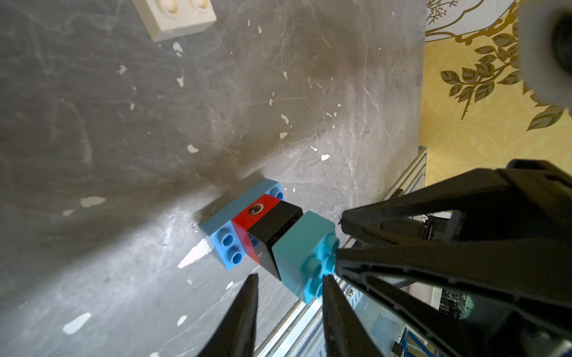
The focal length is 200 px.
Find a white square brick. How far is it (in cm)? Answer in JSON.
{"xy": [171, 19], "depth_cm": 9.6}
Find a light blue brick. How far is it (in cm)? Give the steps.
Location: (304, 249)
Edges: (284, 284), (335, 231)
Apparent size = √((335 - 284)² + (284 - 231)²) = 74 px
True size ≈ 3.9 cm
Depth = focal length × true size / apparent size = 200 × 3.9 / 74 = 10.5 cm
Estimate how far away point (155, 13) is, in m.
0.09
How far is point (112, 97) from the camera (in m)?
0.10
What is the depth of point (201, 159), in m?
0.13
